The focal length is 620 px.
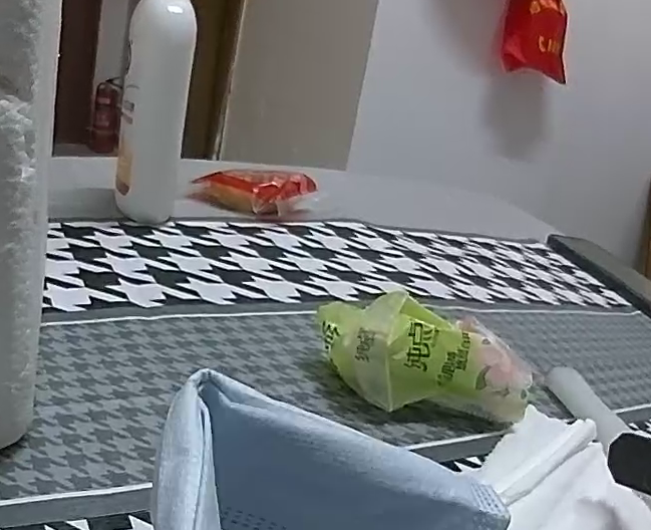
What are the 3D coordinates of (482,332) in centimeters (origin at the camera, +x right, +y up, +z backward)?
(6.4, -2.5, -24.3)

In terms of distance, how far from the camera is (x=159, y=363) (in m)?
0.235

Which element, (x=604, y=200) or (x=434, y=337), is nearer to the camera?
(x=434, y=337)

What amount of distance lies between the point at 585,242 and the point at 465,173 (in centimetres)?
114.6

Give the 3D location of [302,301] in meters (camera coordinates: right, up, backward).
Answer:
(-0.012, -0.019, -0.318)

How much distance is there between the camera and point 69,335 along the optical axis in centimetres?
23.9

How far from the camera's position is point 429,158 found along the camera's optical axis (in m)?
1.627

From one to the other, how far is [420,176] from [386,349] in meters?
1.453

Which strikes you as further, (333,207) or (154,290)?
(333,207)

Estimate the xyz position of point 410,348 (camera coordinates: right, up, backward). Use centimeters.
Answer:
(3.2, -3.1, -23.1)

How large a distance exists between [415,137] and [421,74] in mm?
166

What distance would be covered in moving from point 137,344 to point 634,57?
2121mm

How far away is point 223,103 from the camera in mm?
2188

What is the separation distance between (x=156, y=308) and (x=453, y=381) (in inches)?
5.38

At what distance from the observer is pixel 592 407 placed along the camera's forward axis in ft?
0.922

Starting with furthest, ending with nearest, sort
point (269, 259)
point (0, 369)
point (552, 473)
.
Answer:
1. point (269, 259)
2. point (552, 473)
3. point (0, 369)

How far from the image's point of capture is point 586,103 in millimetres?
1819

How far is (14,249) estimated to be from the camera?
0.144m

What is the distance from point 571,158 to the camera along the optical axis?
188.4 centimetres

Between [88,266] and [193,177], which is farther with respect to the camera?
[193,177]

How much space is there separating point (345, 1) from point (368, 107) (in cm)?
30.4

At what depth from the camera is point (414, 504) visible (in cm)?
13.2

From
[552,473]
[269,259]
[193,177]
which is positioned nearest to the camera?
[552,473]
